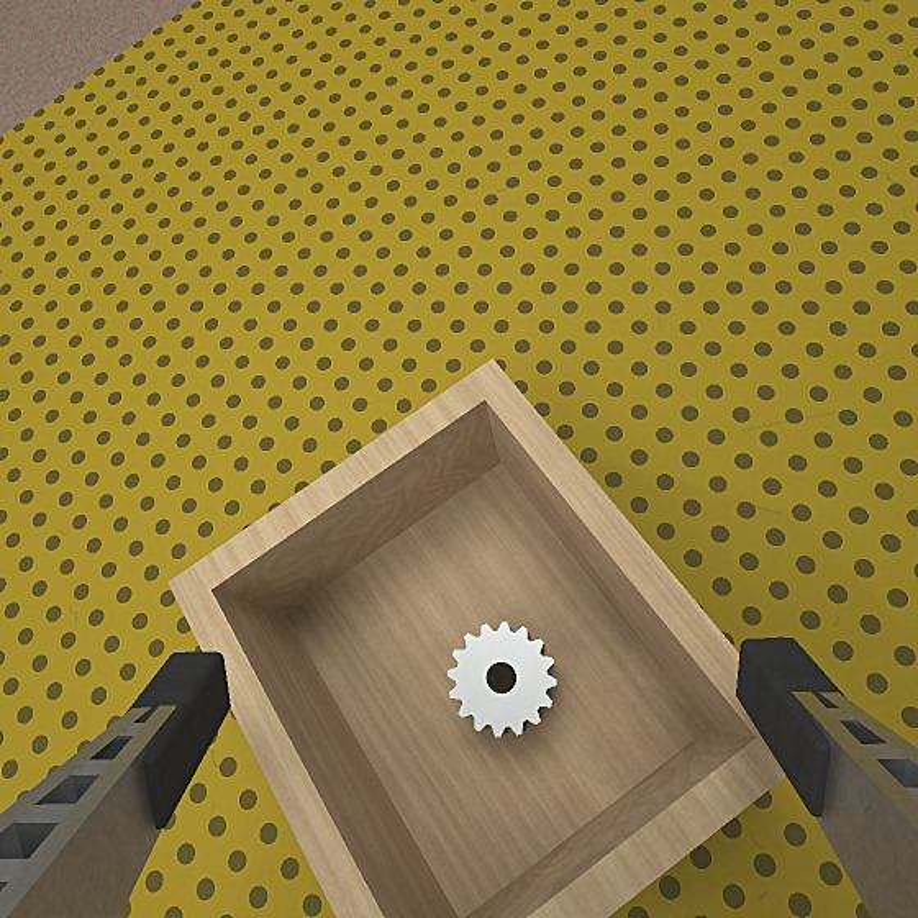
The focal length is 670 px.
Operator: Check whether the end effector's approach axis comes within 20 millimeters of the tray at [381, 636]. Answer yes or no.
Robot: no
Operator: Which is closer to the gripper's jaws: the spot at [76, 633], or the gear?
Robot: gear
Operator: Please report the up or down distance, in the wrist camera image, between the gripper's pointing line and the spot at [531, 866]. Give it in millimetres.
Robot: down by 71
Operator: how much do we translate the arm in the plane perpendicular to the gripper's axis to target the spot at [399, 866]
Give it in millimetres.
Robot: left by 17, down by 59
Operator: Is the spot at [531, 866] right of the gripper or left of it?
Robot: right
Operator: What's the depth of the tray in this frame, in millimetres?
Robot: 184
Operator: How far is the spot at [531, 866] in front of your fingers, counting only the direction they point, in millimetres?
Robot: 29
